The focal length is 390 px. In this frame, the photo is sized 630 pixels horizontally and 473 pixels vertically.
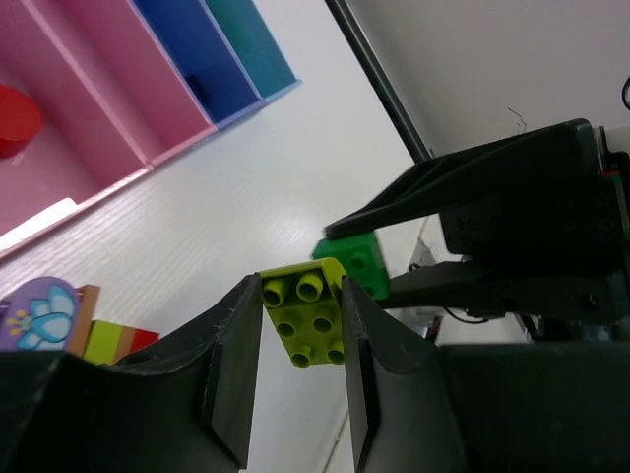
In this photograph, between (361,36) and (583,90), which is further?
(361,36)

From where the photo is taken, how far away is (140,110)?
35.5 centimetres

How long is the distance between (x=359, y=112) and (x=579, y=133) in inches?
21.30

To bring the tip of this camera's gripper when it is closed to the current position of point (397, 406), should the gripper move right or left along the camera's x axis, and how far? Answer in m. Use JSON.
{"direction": "right", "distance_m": 0.018}

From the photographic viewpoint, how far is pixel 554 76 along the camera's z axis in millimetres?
756

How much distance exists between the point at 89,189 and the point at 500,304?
30.6 centimetres

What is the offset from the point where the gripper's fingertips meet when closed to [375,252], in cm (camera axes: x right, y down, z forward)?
(3.5, -1.1, 4.3)

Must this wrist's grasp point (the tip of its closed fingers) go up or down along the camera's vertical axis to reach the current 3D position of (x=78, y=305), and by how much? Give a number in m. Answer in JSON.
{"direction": "down", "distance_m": 0.028}

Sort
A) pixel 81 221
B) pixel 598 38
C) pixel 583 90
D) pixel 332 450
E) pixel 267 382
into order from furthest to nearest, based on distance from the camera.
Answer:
pixel 583 90
pixel 598 38
pixel 332 450
pixel 267 382
pixel 81 221

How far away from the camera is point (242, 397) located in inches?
4.25

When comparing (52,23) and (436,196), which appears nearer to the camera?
(436,196)

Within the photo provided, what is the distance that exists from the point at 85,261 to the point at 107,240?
24mm

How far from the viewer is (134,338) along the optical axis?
11.08 inches

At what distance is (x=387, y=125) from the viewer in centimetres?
72.5

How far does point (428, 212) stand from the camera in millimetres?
186

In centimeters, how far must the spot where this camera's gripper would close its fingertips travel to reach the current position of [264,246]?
29.0

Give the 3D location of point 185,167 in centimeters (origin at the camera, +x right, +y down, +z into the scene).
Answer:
(-13.2, -6.9, 38.1)

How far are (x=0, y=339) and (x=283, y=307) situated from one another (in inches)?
7.64

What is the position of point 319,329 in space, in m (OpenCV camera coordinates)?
(0.000, 0.036, 0.152)

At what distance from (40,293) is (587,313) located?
30.4 centimetres

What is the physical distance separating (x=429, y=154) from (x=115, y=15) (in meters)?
0.788

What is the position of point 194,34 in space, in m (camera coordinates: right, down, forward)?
(-0.121, -0.196, 0.371)

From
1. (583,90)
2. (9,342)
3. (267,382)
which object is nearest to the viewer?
(9,342)

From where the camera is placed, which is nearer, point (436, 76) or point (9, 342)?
point (9, 342)

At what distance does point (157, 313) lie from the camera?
0.329 meters

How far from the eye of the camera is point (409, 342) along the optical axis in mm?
82

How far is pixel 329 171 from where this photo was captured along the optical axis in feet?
1.827
